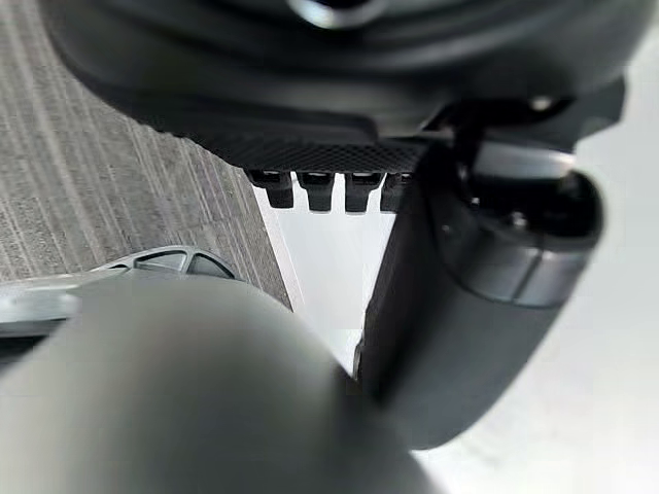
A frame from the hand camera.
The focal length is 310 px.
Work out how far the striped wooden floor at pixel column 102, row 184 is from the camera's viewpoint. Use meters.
Roughly 0.50 meters.
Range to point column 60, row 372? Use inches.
Roughly 3 inches.
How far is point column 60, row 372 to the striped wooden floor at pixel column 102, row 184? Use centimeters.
Roughly 57 centimeters.
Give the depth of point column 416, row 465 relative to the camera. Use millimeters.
Roughly 64 millimeters.
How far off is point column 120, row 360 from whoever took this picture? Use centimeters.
Roughly 8 centimeters.
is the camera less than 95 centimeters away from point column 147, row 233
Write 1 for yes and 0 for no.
1
